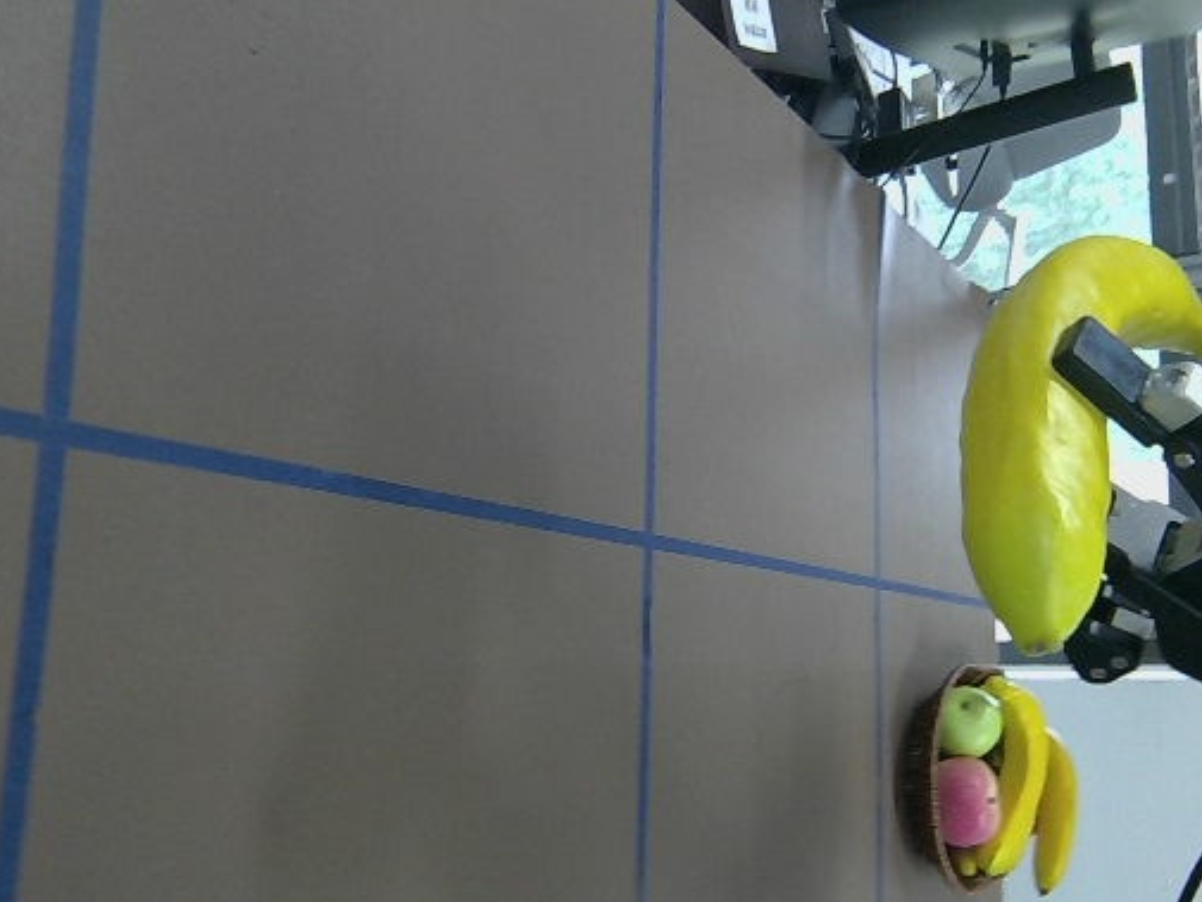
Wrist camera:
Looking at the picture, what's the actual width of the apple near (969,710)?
around 6 centimetres
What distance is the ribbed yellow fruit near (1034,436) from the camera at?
around 30 centimetres
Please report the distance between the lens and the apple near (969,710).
around 111 centimetres
